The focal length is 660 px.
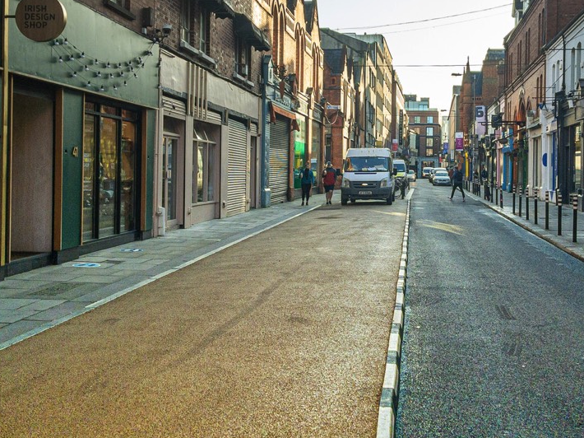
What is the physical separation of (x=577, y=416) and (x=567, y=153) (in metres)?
24.8

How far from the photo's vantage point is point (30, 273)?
10367mm

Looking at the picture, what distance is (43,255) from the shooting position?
434 inches

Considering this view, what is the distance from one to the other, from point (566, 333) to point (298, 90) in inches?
1082

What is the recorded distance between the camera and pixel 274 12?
28112mm

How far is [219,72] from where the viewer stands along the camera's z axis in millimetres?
19966

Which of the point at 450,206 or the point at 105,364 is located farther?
the point at 450,206

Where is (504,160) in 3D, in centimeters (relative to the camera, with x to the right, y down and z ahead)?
(1546, -419, 4656)

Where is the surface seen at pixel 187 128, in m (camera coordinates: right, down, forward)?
(-2.65, -2.35, 17.19)

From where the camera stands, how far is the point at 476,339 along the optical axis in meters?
6.28

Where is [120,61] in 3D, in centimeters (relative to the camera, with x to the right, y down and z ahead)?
(-331, -309, 1310)

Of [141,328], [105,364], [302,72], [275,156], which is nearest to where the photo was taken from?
[105,364]

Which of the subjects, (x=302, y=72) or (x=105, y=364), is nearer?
(x=105, y=364)

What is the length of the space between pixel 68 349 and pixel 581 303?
5.77m

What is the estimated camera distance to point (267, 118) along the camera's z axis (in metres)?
25.7

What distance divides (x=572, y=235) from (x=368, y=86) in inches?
2250

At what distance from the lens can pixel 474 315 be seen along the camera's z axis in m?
7.32

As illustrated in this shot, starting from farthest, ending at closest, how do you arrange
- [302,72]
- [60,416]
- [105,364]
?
1. [302,72]
2. [105,364]
3. [60,416]

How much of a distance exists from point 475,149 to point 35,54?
62.8 m

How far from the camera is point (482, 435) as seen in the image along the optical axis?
4070mm

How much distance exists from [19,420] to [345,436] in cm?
205

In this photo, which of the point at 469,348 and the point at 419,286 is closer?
the point at 469,348

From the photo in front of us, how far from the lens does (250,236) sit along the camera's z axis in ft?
51.0
